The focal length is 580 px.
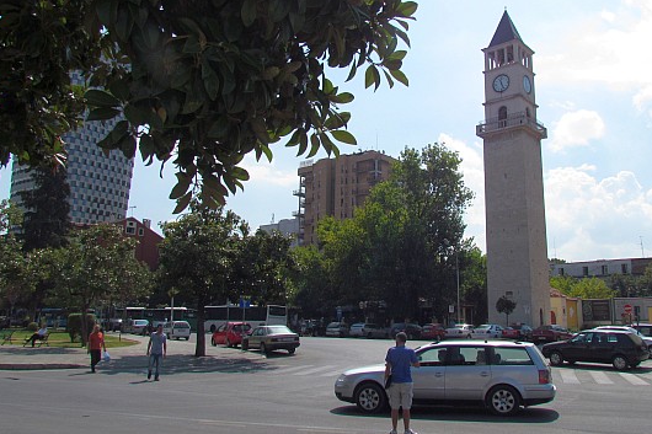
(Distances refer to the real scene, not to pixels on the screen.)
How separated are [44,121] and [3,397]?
1163 cm

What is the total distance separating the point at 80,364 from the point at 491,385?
55.8 ft

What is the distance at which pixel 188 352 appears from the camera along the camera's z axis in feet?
107

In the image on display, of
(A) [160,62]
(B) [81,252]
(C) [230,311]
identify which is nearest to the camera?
(A) [160,62]

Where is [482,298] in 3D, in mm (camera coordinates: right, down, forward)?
(21361, 11061, 78460)

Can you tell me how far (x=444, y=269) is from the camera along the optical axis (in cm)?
6472

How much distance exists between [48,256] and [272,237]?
1744cm

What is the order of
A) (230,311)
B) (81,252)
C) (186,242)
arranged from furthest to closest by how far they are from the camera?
1. (230,311)
2. (81,252)
3. (186,242)

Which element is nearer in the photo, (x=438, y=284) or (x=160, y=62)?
(x=160, y=62)

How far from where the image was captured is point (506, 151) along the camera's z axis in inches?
2562

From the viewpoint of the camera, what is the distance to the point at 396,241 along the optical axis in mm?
60620

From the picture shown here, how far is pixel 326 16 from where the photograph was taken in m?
3.04

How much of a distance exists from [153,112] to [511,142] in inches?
2610

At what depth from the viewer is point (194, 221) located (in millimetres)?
28102

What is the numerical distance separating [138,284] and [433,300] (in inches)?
1415

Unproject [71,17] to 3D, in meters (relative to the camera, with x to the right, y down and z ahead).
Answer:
(-1.81, -1.42, 4.08)

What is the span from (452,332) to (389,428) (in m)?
42.1

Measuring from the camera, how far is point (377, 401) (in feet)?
41.1

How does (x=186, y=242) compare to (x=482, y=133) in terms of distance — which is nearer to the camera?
(x=186, y=242)

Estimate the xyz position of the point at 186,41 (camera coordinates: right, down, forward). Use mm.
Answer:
(-639, -806, 2632)

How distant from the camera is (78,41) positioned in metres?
4.22

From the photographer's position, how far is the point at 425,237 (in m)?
61.8

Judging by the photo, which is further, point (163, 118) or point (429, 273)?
point (429, 273)
